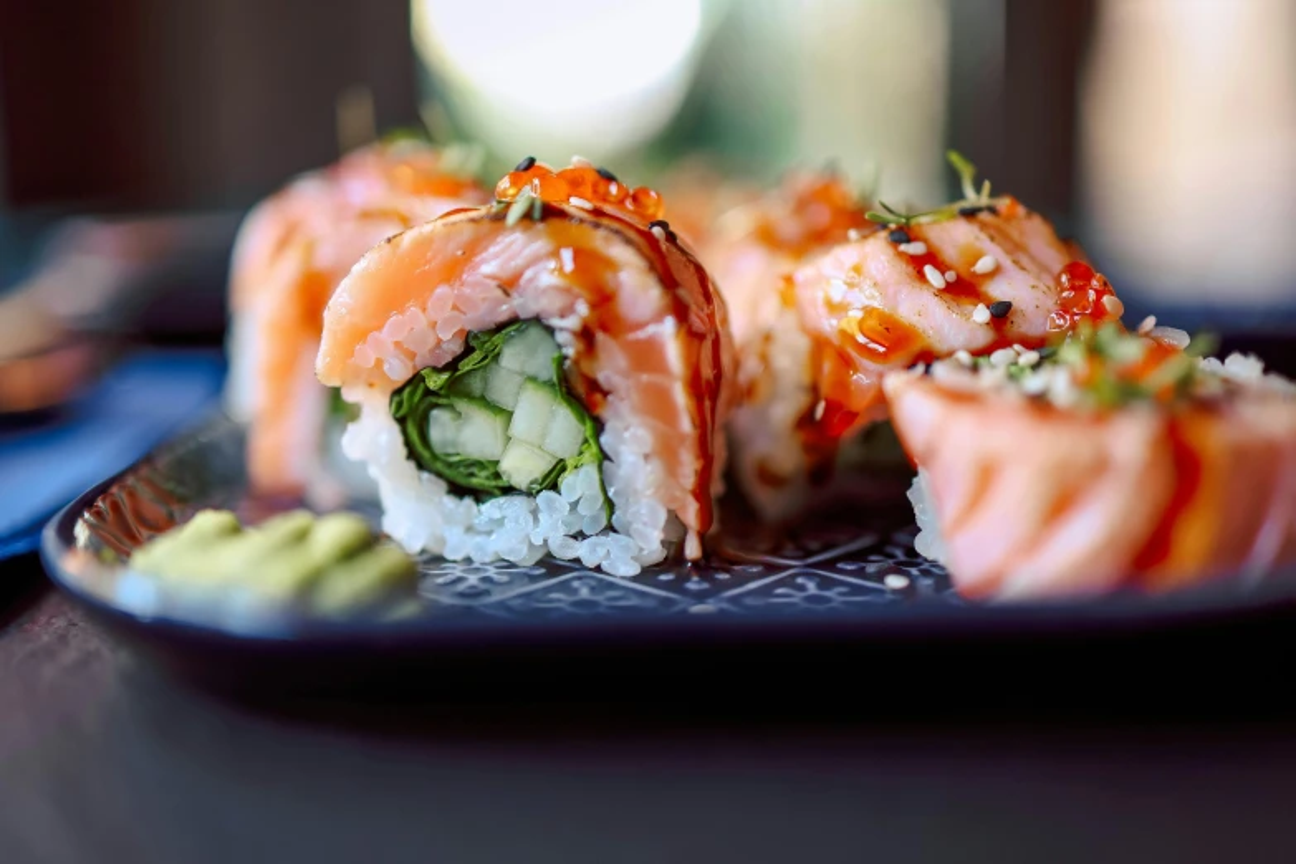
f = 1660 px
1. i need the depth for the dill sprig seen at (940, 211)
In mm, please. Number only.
203
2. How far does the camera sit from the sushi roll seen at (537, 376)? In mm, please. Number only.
196
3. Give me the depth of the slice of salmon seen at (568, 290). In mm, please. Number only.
190
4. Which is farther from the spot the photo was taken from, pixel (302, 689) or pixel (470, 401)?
pixel (470, 401)
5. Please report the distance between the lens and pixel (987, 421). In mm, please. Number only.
168
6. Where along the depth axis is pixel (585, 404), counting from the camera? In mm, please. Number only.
196
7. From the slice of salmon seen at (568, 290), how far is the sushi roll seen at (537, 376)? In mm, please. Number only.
12
